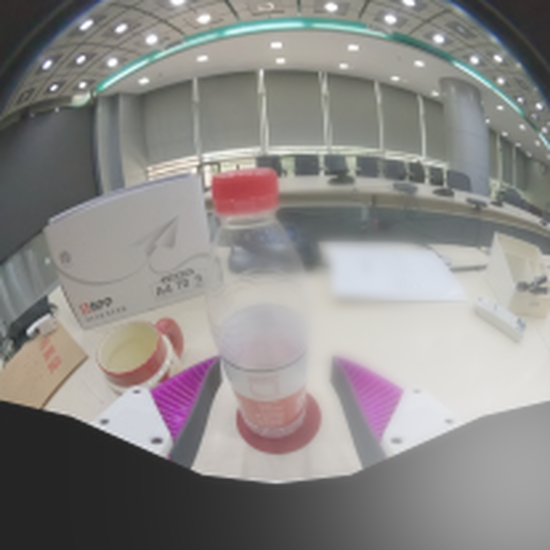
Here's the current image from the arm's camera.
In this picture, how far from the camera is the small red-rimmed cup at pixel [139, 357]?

0.6 feet

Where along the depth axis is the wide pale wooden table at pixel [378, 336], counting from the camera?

1.0 feet

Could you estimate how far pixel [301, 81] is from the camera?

11.8 feet

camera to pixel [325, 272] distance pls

1.6 feet

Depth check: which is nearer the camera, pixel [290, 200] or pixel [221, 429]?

Pixel [221, 429]

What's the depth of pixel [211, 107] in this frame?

12.3 feet

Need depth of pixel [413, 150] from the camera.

14.4 feet

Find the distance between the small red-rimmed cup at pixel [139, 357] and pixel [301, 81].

17.9 feet

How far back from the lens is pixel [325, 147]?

14.4 feet

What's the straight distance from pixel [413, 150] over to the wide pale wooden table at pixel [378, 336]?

20.1 feet

